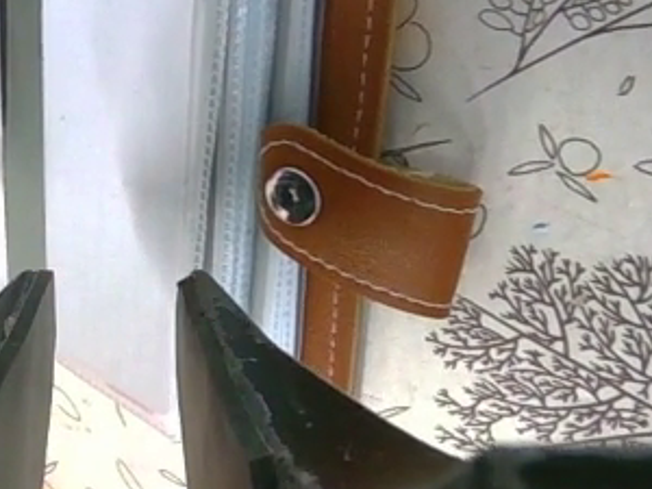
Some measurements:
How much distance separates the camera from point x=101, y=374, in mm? About 189 millimeters
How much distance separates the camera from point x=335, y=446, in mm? About 81 millimeters
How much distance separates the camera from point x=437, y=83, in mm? About 152 millimeters
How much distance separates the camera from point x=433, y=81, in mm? About 152 millimeters
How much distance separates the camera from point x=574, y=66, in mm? About 142 millimeters
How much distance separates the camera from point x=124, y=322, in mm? About 179 millimeters
